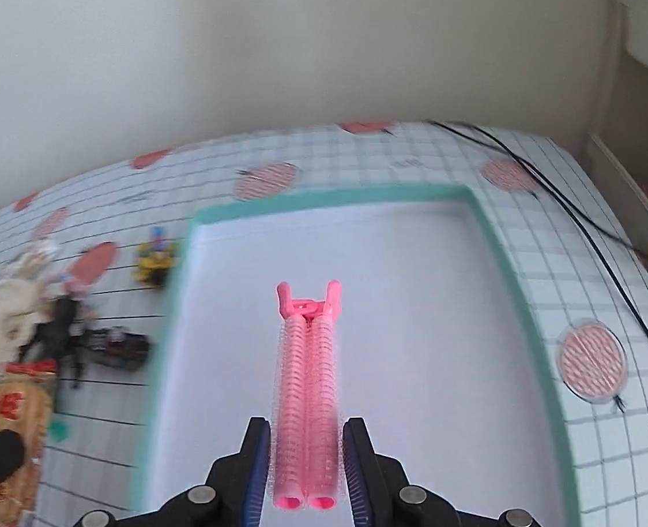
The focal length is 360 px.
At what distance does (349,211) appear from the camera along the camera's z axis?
0.287m

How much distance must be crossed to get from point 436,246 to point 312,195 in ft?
0.343

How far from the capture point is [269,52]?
0.403 metres

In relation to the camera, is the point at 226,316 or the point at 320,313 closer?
the point at 320,313

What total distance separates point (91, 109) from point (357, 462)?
58.8 centimetres

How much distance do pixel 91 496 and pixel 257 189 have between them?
1.015 feet

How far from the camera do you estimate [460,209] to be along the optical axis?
0.925ft

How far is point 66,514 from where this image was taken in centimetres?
14.9

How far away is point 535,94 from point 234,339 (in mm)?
510

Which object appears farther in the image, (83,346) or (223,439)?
(83,346)

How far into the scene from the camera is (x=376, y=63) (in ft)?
1.355

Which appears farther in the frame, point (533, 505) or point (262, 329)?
point (262, 329)

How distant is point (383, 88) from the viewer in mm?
437

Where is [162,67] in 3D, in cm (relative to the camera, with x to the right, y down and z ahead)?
(-21.1, -28.5, 40.5)

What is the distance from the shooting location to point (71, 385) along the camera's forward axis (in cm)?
22.0

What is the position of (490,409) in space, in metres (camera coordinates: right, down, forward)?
(0.102, 0.082, 0.183)

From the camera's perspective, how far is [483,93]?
423 mm
